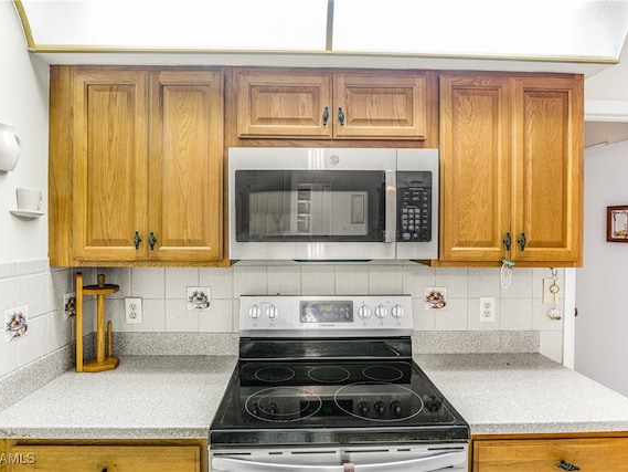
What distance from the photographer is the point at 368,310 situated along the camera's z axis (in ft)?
6.12

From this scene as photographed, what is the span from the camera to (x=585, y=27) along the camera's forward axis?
153 cm

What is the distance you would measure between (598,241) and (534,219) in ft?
7.41

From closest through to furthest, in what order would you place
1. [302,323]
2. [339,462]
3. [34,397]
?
[339,462] < [34,397] < [302,323]

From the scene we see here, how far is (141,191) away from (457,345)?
1.51 meters

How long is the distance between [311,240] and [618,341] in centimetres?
286

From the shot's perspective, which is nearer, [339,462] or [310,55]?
[339,462]

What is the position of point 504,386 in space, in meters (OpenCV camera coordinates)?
(0.70, 0.55, 1.57)

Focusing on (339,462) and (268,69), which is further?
(268,69)

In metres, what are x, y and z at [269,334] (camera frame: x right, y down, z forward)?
(-0.19, 0.42, 1.83)

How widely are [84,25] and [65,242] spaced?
2.54 feet

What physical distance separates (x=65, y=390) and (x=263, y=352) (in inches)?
28.9

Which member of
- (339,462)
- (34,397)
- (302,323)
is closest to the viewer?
(339,462)

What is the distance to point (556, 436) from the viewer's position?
4.37ft

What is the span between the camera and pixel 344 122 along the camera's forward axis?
5.36 ft

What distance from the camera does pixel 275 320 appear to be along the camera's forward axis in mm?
1834

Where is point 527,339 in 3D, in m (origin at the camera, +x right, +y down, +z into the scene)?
(0.99, 0.48, 1.98)

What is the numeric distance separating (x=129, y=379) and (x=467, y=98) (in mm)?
1687

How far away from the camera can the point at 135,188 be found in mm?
1609

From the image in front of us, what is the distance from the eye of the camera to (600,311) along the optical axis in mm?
3387

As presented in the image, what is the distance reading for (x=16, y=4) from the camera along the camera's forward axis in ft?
4.60

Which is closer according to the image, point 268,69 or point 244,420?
point 244,420

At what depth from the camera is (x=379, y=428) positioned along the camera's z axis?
1237 mm
